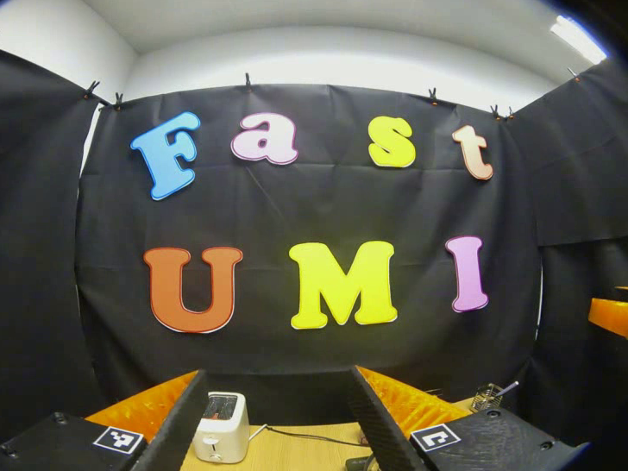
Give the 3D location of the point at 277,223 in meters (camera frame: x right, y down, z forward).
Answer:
(-0.106, -0.039, 0.799)

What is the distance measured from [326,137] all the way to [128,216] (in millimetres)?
697

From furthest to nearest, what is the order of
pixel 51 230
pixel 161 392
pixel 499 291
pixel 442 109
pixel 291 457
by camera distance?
1. pixel 442 109
2. pixel 499 291
3. pixel 51 230
4. pixel 291 457
5. pixel 161 392

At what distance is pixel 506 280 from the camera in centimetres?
81.0

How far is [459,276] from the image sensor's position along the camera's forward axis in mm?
848

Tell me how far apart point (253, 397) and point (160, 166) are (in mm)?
888

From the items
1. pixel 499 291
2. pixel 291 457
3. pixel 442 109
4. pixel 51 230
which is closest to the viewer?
pixel 291 457

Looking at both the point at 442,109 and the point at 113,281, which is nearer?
the point at 113,281

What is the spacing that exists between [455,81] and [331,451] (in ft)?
5.63

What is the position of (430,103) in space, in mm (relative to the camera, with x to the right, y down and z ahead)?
(501, -624, 959)

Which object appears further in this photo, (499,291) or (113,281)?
(499,291)

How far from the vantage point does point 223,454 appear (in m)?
0.38

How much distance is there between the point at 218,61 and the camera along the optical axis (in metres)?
1.15

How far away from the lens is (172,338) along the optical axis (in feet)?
2.28

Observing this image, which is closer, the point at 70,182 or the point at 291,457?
the point at 291,457

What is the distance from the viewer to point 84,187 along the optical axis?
0.69 metres

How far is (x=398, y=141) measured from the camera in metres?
0.91

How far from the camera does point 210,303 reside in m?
0.74

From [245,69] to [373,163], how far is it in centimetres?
91.1

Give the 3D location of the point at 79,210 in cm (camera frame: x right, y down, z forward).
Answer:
(-77.5, -11.7, 67.7)

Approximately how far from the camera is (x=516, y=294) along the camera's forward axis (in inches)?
30.86

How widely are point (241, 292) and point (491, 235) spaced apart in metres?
0.88

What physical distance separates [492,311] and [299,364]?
0.70m
